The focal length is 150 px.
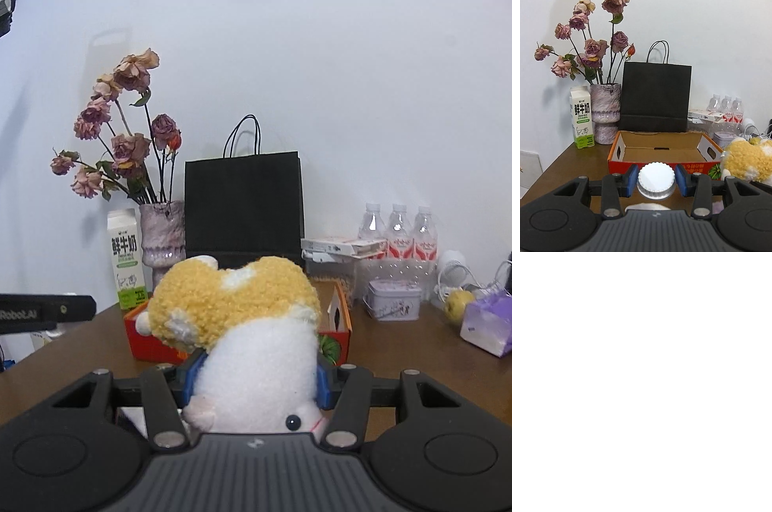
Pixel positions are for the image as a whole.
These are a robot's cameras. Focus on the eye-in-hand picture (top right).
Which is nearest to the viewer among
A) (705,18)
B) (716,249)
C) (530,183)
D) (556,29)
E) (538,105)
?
(716,249)

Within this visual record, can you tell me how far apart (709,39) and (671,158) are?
553 millimetres

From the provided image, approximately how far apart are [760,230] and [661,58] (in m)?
0.672

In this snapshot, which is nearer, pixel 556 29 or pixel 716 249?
pixel 716 249

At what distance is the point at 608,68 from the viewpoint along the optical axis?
2.081ft

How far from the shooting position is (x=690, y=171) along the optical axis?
366 millimetres

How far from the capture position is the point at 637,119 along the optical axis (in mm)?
579

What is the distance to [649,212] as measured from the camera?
59 mm

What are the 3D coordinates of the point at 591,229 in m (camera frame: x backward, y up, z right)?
(-0.047, -0.039, -0.022)

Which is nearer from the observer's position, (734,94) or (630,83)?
(630,83)

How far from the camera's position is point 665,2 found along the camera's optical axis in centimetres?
53.7

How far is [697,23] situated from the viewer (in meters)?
0.563

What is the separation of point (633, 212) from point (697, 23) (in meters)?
0.751

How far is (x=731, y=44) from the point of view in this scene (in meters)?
0.579

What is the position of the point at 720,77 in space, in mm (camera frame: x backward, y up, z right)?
(-631, 226, 340)

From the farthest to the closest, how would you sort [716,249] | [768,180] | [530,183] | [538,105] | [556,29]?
[530,183] > [538,105] > [556,29] > [768,180] > [716,249]

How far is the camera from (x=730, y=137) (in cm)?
56.7

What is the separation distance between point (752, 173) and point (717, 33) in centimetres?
68.4

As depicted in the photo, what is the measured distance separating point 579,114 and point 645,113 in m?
0.246

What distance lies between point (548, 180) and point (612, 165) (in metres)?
0.205

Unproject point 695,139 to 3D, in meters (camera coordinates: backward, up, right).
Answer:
(-0.583, -0.052, 0.194)

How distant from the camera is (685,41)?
1.942ft

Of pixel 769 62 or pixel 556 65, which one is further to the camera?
pixel 769 62
